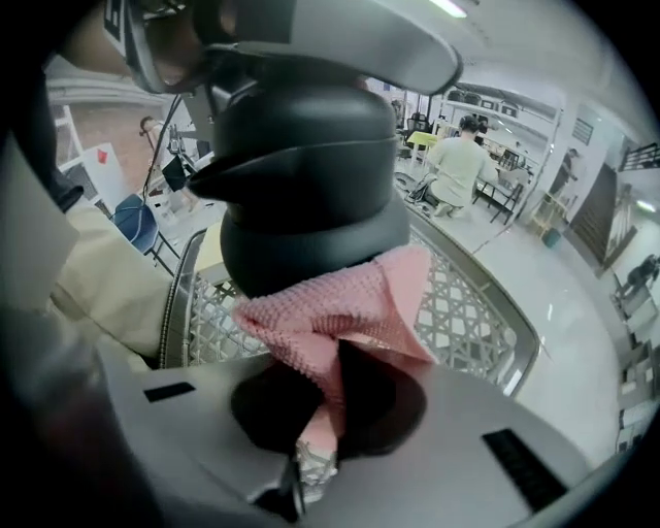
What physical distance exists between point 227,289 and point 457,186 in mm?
1811

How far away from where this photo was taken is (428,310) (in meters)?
0.22

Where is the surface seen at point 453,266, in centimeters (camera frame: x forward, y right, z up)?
(27.4, 24.5, -0.2)

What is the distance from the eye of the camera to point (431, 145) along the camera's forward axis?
1.66 meters

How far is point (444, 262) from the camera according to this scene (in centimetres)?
28.2

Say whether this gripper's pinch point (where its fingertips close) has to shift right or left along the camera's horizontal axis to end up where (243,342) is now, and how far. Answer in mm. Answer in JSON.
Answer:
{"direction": "left", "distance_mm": 129}

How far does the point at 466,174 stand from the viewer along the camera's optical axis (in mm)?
1036

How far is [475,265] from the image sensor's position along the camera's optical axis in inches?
10.22

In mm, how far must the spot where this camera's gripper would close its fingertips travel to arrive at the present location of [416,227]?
356

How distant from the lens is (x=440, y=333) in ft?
0.65

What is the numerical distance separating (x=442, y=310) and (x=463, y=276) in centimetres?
10.2

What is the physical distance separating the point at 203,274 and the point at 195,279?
9.0 centimetres

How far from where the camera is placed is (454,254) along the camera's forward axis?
11.33 inches

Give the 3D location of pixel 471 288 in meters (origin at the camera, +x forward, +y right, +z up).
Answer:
(0.239, 0.264, -0.043)

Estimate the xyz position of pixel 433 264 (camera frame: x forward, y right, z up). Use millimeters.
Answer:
(282, 201, 2)

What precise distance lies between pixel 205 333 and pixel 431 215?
193.3 cm

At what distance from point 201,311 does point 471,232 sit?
2.10 m

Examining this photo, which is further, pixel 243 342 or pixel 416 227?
pixel 416 227

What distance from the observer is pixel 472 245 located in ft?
3.97

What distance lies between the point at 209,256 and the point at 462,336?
0.44 meters

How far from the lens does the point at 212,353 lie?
18.9 centimetres
